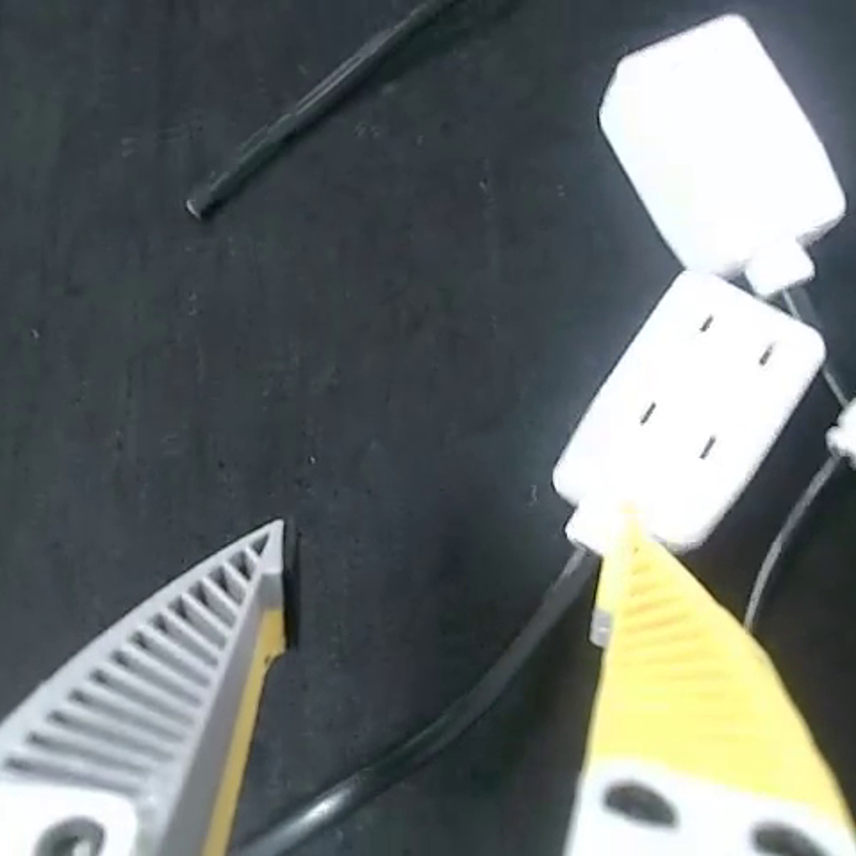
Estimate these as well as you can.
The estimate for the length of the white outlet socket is 5.8 cm.
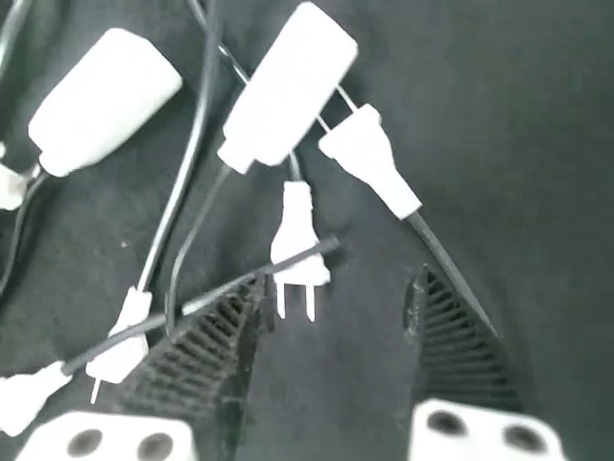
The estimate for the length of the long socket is 5.0 cm.
